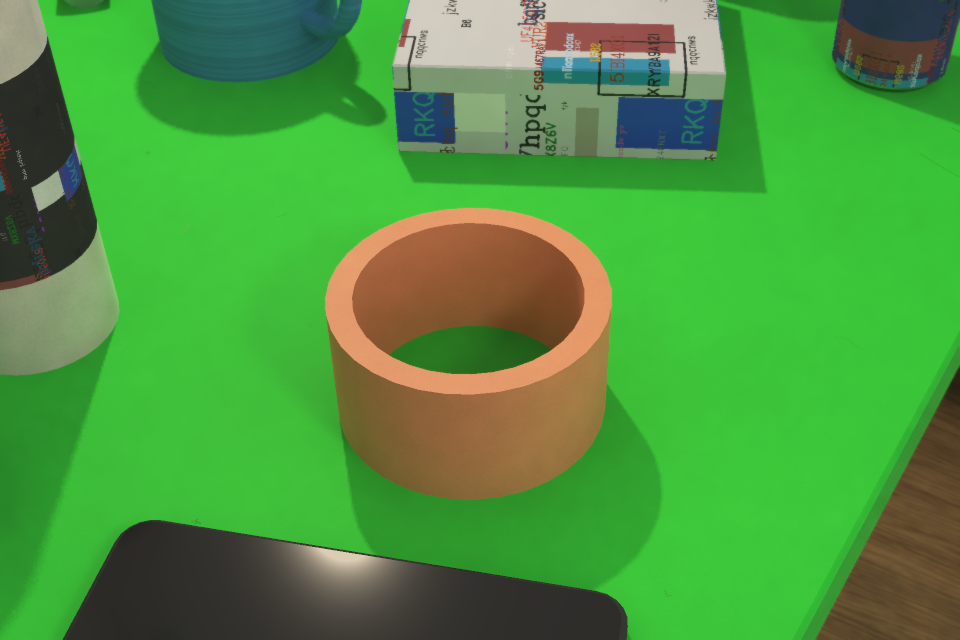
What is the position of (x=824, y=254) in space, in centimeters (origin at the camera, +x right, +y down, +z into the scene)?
(13.6, -2.6, 51.1)

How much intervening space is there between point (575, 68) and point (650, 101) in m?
0.035

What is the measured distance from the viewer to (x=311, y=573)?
38.9 cm

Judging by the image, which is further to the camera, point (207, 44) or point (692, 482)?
point (207, 44)

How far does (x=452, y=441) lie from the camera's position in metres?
0.402

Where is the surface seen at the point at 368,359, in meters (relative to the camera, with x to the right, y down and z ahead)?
(-0.034, 0.012, 0.401)

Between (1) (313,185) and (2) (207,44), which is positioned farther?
(2) (207,44)

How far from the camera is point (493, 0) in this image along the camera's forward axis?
0.582 metres

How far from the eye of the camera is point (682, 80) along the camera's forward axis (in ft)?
1.756

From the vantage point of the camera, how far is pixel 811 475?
42.5cm

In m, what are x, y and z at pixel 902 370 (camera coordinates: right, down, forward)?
(0.150, 0.018, 0.461)

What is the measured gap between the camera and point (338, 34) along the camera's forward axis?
59.8 cm

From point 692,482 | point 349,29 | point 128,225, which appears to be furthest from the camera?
point 349,29

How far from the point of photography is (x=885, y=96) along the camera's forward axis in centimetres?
59.7

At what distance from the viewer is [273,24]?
60.2 centimetres

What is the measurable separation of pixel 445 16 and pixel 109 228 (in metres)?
0.172

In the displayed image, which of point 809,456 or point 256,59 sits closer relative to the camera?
point 809,456

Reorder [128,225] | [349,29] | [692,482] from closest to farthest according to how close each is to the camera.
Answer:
[692,482] → [128,225] → [349,29]

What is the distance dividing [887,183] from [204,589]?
330mm

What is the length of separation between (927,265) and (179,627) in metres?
0.312

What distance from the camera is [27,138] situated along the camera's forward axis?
41.5 centimetres

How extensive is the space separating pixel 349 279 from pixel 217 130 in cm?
18.8

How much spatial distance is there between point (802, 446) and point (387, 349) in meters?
0.150
